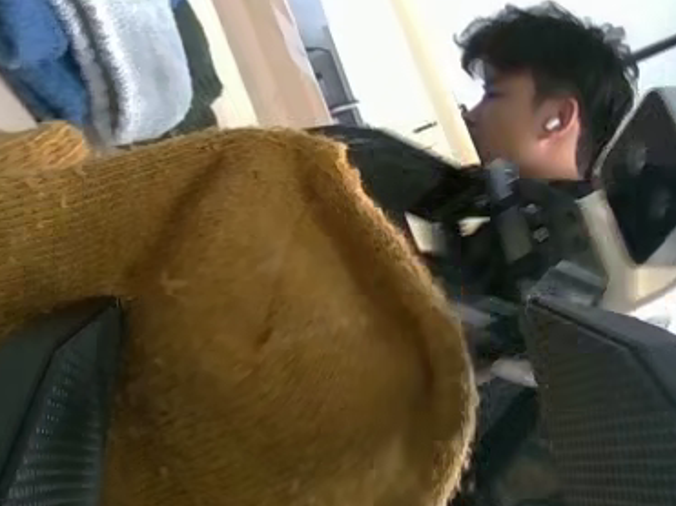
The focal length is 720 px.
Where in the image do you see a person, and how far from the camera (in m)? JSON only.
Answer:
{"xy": [549, 84], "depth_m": 0.977}

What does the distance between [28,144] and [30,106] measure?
0.166ft

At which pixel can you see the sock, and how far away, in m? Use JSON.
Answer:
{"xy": [223, 377], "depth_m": 0.101}

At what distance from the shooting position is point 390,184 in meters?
0.233

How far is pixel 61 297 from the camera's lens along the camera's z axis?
99 mm

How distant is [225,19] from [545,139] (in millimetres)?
645

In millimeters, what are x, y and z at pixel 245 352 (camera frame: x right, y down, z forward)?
(-13, 14, 102)

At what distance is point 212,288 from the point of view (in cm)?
10.3

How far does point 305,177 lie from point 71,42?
9.5 cm

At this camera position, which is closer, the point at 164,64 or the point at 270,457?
the point at 270,457

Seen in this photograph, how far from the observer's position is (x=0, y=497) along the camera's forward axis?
5.7cm

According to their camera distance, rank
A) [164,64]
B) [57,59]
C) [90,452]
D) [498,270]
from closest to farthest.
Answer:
1. [90,452]
2. [57,59]
3. [164,64]
4. [498,270]

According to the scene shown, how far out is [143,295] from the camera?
103mm

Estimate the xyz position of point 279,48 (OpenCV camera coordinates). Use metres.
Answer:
(-0.047, -0.165, 0.578)

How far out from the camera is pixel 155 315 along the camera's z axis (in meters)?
0.102

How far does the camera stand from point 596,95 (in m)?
0.970

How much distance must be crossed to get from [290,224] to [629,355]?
0.050 metres

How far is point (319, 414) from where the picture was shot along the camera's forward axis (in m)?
0.102
